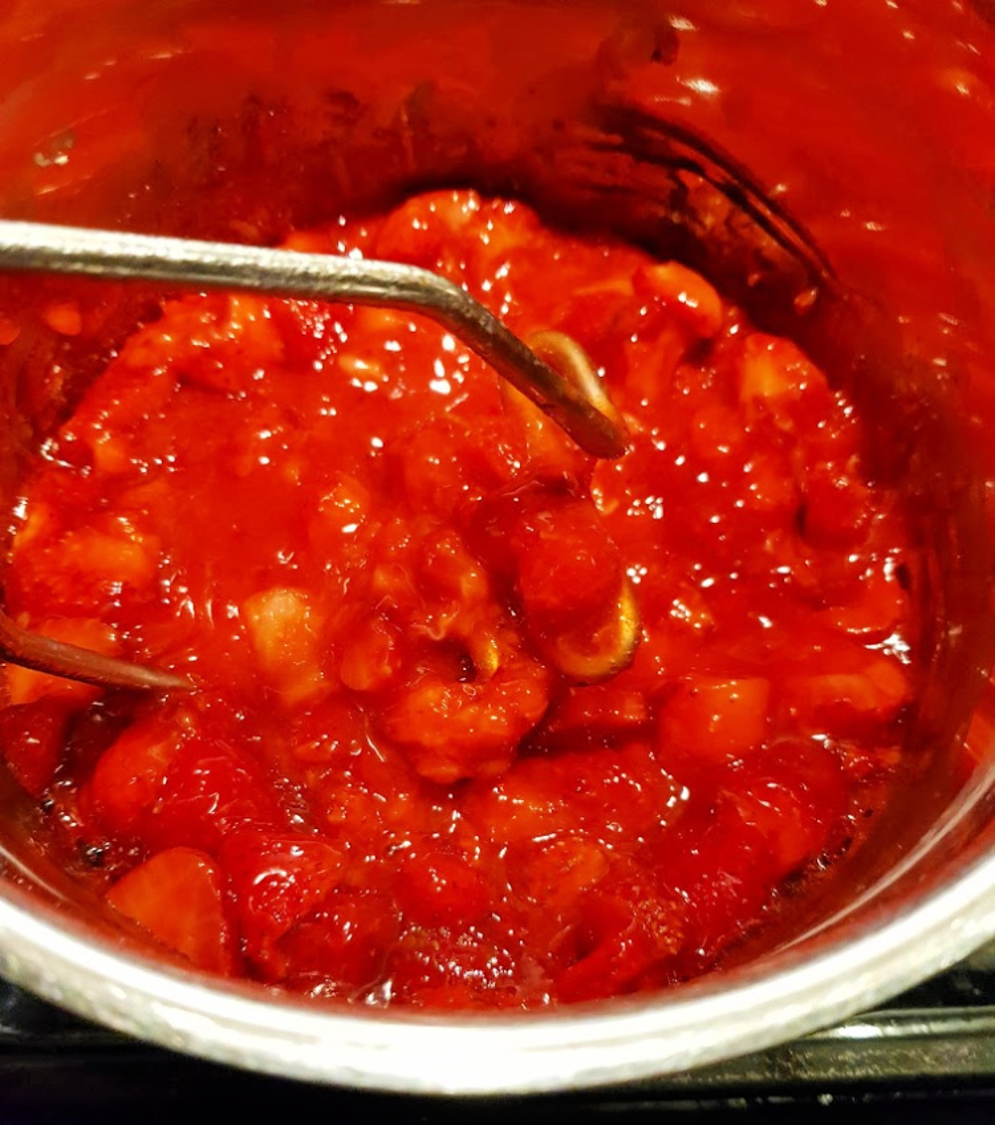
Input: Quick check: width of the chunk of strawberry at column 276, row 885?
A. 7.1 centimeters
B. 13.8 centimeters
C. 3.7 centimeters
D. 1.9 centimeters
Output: D.
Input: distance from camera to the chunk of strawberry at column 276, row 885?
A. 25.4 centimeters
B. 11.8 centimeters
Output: A.
